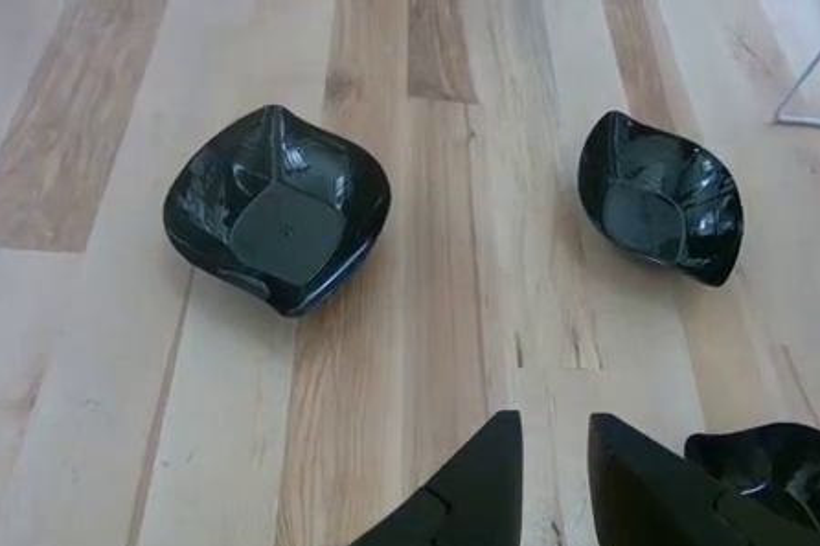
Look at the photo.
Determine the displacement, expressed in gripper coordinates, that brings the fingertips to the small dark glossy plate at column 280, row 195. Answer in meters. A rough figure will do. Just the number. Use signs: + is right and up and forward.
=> -0.11, 0.02, 0.17
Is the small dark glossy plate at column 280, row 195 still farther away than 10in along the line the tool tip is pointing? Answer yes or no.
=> No
